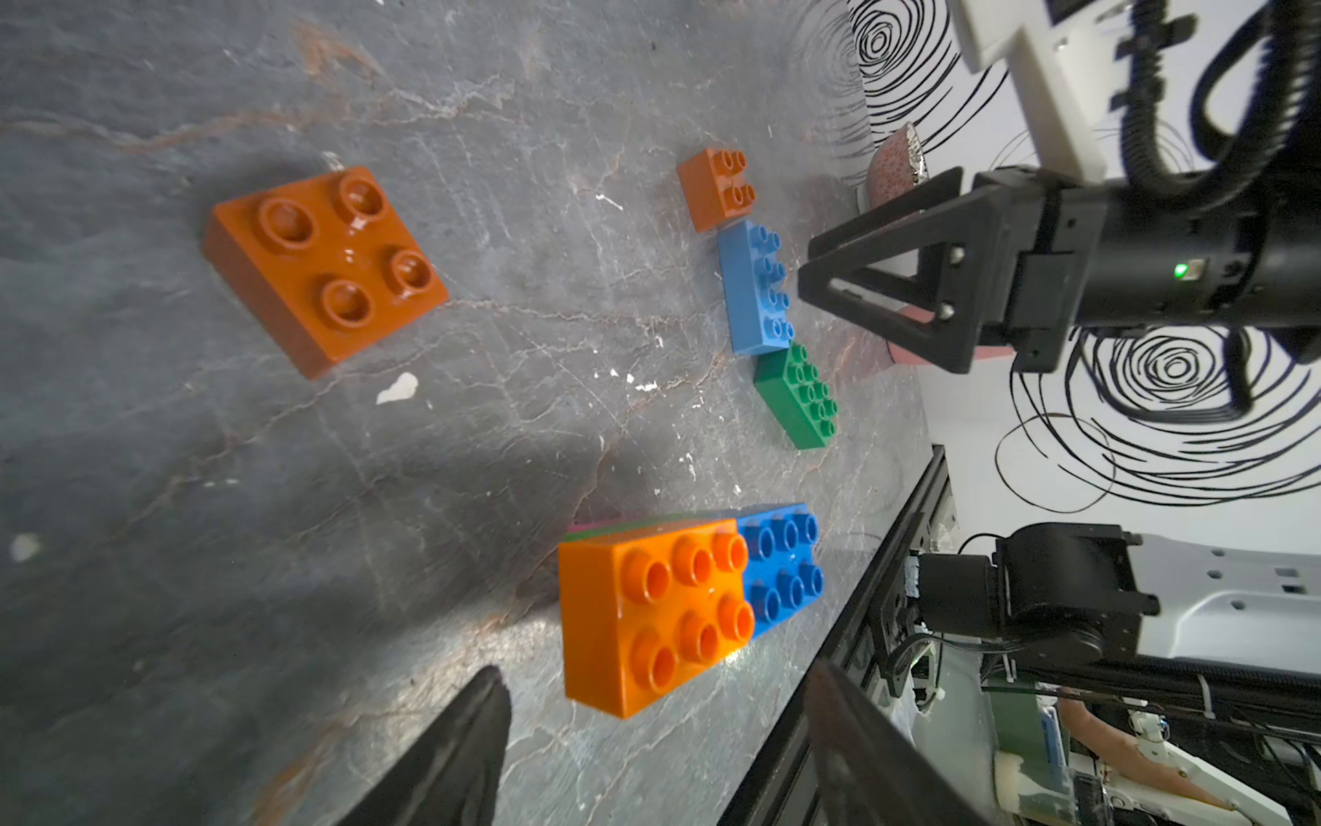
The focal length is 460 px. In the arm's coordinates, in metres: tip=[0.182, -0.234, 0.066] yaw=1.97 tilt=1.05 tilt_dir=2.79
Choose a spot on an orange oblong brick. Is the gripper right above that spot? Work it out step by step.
Orange oblong brick: at (655, 615)
Where the gripper would land: (655, 679)
Offset right in the picture ~ 0.001 m
Offset up in the picture ~ 0.012 m
Picture right, in the arm's axes = (cos(yaw), sin(yaw)) = (cos(1.97), sin(1.97)) = (-0.389, 0.921)
Picture up, in the arm's axes = (-sin(yaw), cos(yaw)) = (-0.921, -0.389)
Move = offset right * picture right + offset up * picture up = 0.001 * (-0.389, 0.921) + 0.012 * (-0.921, -0.389) = (-0.011, -0.004) m
Target = tip + move = (0.182, -0.234) + (-0.011, -0.004) = (0.171, -0.238) m
Length of the move = sqrt((-0.011)**2 + (-0.004)**2) = 0.012 m
Lined up (within 0.02 m)? 0.012 < 0.02, so yes
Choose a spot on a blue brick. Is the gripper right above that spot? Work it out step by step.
Blue brick: at (784, 566)
Where the gripper would land: (655, 679)
Offset right in the picture ~ 0.065 m
Offset up in the picture ~ 0.017 m
Picture right, in the arm's axes = (cos(yaw), sin(yaw)) = (cos(1.97), sin(1.97)) = (-0.389, 0.921)
Picture up, in the arm's axes = (-sin(yaw), cos(yaw)) = (-0.921, -0.389)
Move = offset right * picture right + offset up * picture up = 0.065 * (-0.389, 0.921) + 0.017 * (-0.921, -0.389) = (-0.041, 0.053) m
Target = tip + move = (0.182, -0.234) + (-0.041, 0.053) = (0.141, -0.181) m
Length of the move = sqrt((-0.041)**2 + 0.053**2) = 0.067 m
Lined up (within 0.02 m)? 0.067 >= 0.02, so no
